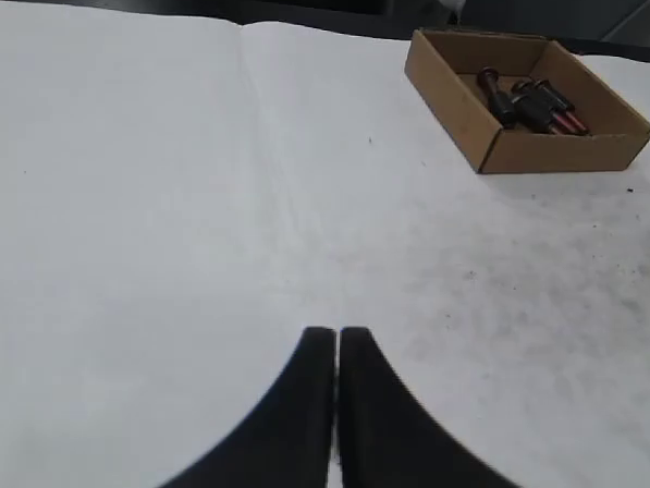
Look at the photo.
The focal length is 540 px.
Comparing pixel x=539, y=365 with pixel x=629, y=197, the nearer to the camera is pixel x=539, y=365.
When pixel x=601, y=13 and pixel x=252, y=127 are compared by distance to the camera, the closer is pixel x=252, y=127.
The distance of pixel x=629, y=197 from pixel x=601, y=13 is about 620 millimeters.
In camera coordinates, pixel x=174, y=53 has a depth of 425 millimeters.
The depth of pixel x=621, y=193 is 417 millimeters.
